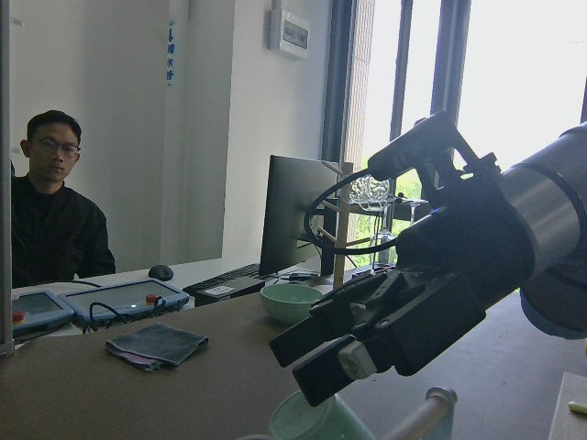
How much larger is the depth of the spot at (222, 185) than that of the spot at (194, 311)?
64.8 inches
Find the depth of the spot at (236, 378).
25.2 inches
What's the length of the vector from the spot at (222, 185) to the spot at (236, 378)?
78.8 inches
Depth to the spot at (149, 296), please.
45.6 inches
Q: distance between the spot at (332, 329) and the spot at (470, 367)?
20.1 inches
What's the camera depth reading for the spot at (332, 329)?
13.1 inches
Would you say the spot at (70, 293) is behind the spot at (470, 367), depth-wise, from the camera's view? (yes/no)
yes
